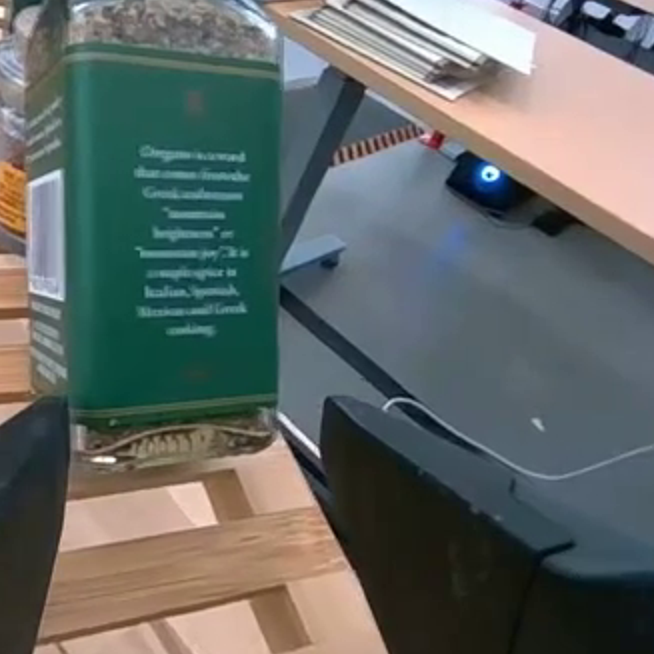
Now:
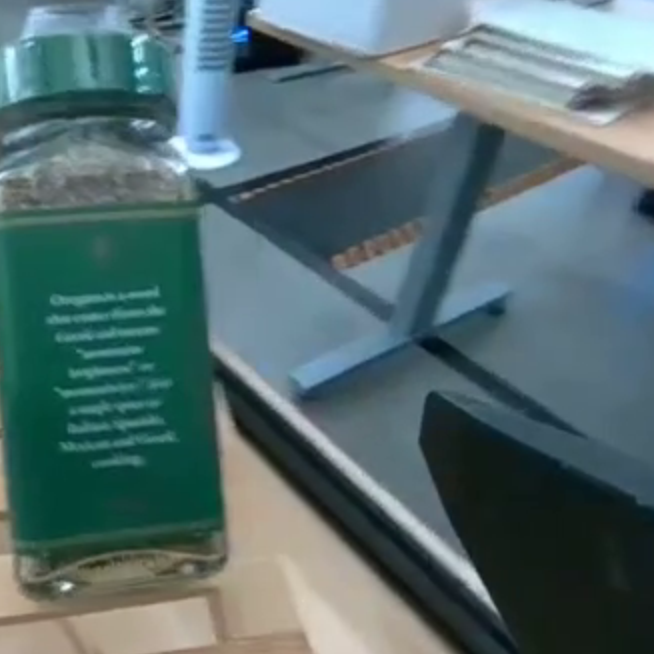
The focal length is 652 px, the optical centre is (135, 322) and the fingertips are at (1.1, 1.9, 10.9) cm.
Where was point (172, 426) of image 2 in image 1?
[244, 298]
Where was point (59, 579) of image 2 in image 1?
[110, 452]
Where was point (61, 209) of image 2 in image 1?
[155, 50]
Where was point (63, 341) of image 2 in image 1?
[150, 196]
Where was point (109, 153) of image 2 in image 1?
out of view
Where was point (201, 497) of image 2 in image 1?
[261, 372]
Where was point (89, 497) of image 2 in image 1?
[160, 365]
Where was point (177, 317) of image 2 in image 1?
[257, 186]
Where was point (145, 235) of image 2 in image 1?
[234, 94]
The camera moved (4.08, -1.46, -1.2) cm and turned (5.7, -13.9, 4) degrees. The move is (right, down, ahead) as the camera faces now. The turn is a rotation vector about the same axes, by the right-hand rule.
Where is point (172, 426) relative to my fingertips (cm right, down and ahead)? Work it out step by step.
Same point in image 1: (244, 298)
Lens distortion: small
Without the rotation = (244, 298) rotated by (-5.7, 13.9, -4) degrees = (417, 350)
Shift in x = 417 − 172 = 245 px
Pixels from centre = 417 − 135 = 282 px
Depth = (focal length × move right − pixels from centre × move ahead) ÷ shift = (652 × 4.08 − 282 × (-1.2)) ÷ 245 = (2660.16 − (-338.4)) ÷ 245 = 2998.56 ÷ 245 = 12.2 cm
Right of the camera = (x − centre x) × depth ÷ focal length = (172 − 135) × 12.2 ÷ 652 = 0.7 cm
Down from the camera = (y − centre y) × depth ÷ focal length = (426 − 322) × 12.2 ÷ 652 = 1.9 cm
From the fingertips = (right, down, depth) − fingertips = (0.7, 1.9, 12.2) − (1.1, 1.9, 10.9) = (-0.4, 0.0, 1.3) cm
Between the fingers? maybe
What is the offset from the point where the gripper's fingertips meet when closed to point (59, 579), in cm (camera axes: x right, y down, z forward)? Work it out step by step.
Same point in image 1: (110, 452)
Lens distortion: small
Without the rotation = (110, 452) rotated by (-5.7, 13.9, -4) degrees = (284, 521)
Shift in x = 284 − 59 = 225 px
Pixels from centre = 284 − 135 = 149 px
Depth = (focal length × move right − pixels from centre × move ahead) ÷ shift = (652 × 4.08 − 149 × (-1.2)) ÷ 225 = (2660.16 − (-178.8)) ÷ 225 = 2838.96 ÷ 225 = 12.6 cm
Right of the camera = (x − centre x) × depth ÷ focal length = (59 − 135) × 12.6 ÷ 652 = -1.5 cm
Down from the camera = (y − centre y) × depth ÷ focal length = (579 − 322) × 12.6 ÷ 652 = 5.0 cm
From the fingertips = (right, down, depth) − fingertips = (-1.5, 5.0, 12.6) − (1.1, 1.9, 10.9) = (-2.6, 3.1, 1.7) cm
Between the fingers? no
